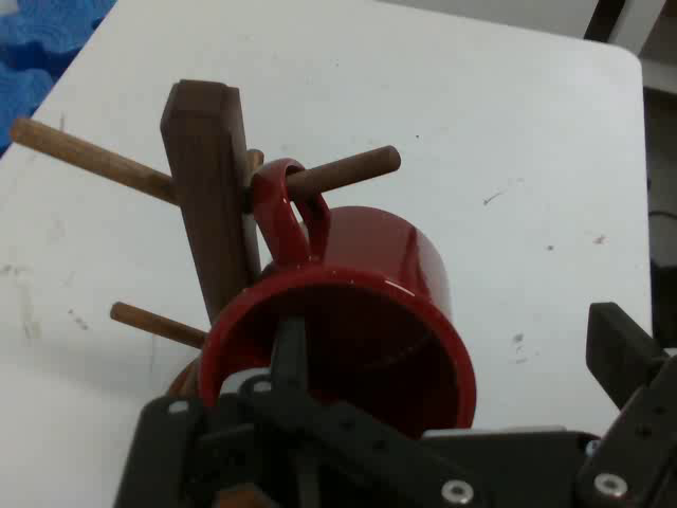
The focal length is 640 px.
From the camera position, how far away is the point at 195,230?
259 millimetres

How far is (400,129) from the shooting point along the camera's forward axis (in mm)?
670

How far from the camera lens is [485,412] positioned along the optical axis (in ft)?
1.60

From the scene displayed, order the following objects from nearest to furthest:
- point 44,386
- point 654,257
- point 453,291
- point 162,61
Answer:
point 44,386
point 453,291
point 162,61
point 654,257

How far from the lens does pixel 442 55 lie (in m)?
0.74

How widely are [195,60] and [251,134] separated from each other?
0.13 metres

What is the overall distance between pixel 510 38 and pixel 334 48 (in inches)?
8.40

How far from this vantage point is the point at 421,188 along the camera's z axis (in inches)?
24.56

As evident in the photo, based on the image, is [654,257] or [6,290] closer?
[6,290]

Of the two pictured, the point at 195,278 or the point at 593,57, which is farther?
the point at 593,57

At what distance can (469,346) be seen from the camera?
1.715 ft

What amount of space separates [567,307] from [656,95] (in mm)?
1301

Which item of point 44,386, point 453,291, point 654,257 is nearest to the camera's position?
point 44,386

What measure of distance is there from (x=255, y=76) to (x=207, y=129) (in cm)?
50.7

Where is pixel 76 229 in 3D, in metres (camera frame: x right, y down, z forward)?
(-0.230, -0.021, 0.565)

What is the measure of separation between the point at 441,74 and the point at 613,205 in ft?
0.78

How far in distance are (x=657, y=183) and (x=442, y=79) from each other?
942 mm

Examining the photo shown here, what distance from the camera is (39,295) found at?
0.53 metres

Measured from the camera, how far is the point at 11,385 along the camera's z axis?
1.573 ft

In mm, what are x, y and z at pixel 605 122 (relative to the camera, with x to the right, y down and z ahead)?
(287, -141, 694)

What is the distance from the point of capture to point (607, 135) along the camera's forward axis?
26.87 inches

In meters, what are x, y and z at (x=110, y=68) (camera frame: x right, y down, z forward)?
(-0.245, -0.199, 0.693)

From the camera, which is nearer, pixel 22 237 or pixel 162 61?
pixel 22 237
